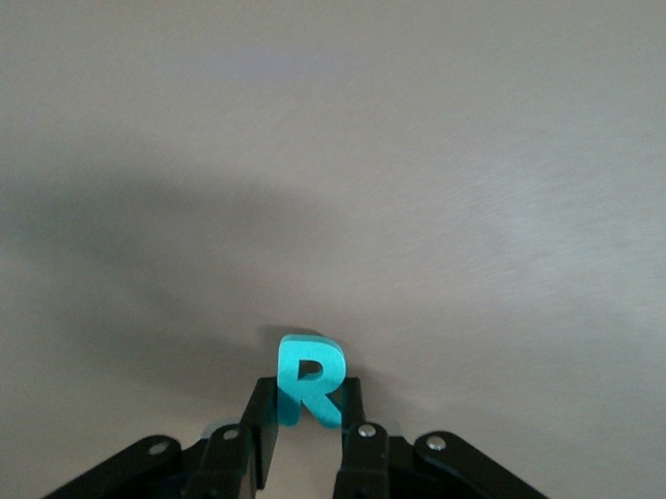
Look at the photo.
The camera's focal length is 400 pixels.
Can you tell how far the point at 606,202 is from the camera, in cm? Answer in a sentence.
It's roughly 15.7 centimetres from the lens.
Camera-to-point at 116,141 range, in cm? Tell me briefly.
16.6 centimetres from the camera.
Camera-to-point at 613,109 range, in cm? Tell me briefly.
Looks like 15.4 centimetres.
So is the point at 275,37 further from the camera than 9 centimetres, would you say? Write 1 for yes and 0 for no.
1
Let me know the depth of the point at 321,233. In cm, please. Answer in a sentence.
The point at 321,233 sits about 16.4 centimetres away.
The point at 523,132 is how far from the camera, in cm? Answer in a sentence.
I'd say 15.7 centimetres.
